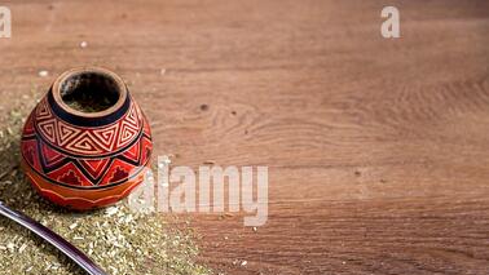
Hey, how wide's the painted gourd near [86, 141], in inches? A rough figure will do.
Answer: ~3 inches
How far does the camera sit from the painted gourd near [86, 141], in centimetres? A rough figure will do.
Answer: ~74 centimetres
